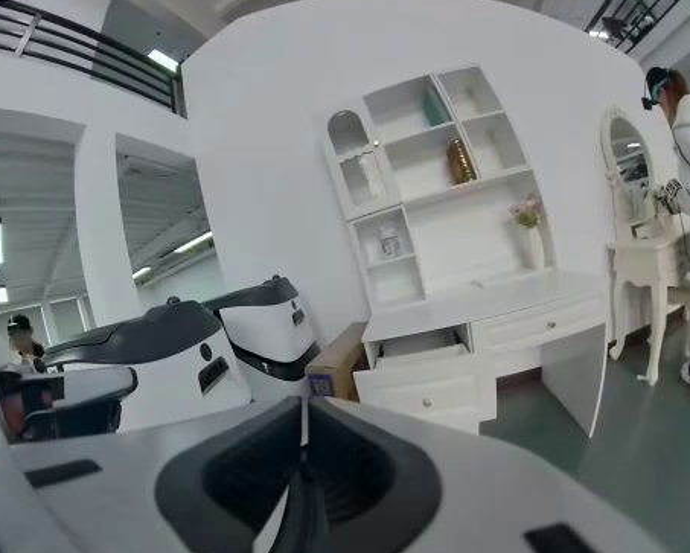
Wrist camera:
Is the open drawer located at [419, 343] out past 0.9 m from the camera? Reply YES or NO.
YES
Tell me how far into the scene pixel [415, 157] sits, measured from the camera. Reply in plain English.
Somewhere near 1.31 m.
In this picture, how far from the camera is pixel [165, 214]? Reply in plain English.
It's roughly 2.76 m from the lens.
